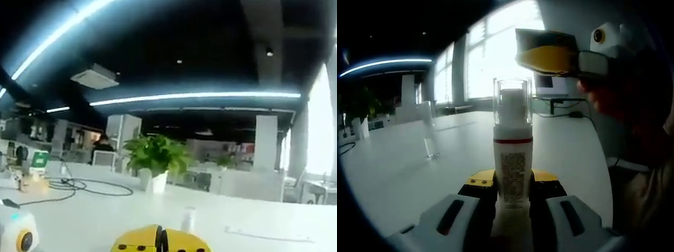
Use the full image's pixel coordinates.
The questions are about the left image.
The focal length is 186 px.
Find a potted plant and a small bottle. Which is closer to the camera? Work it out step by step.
Potted plant: pixel (155, 157), depth ≈ 90.0 cm
Small bottle: pixel (187, 219), depth ≈ 30.4 cm
Comparison: 30.4 < 90.0
Answer: small bottle
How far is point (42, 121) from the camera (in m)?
4.465
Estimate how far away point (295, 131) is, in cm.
410.7
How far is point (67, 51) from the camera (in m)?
2.843
